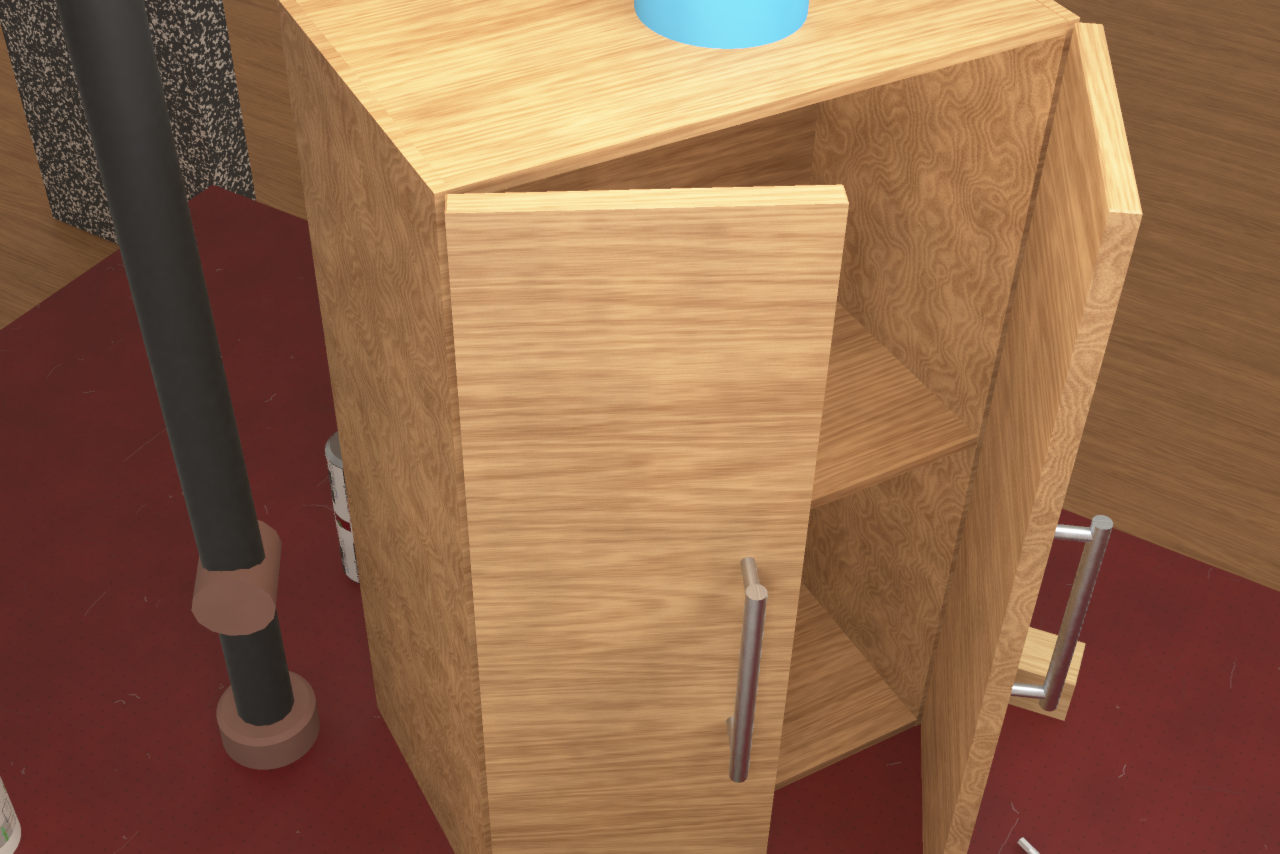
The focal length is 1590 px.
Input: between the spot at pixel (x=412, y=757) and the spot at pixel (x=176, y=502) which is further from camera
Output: spot at pixel (x=176, y=502)
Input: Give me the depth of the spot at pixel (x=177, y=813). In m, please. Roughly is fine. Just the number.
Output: 1.11
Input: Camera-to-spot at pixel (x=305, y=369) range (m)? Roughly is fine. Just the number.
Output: 1.47
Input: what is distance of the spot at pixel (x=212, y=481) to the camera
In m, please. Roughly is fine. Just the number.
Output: 0.96
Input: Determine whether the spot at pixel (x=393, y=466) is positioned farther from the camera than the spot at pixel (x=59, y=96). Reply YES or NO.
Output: NO.
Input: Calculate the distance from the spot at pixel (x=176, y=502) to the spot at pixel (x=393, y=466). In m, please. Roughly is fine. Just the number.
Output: 0.51
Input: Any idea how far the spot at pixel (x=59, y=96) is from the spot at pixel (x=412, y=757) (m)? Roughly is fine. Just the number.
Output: 2.06
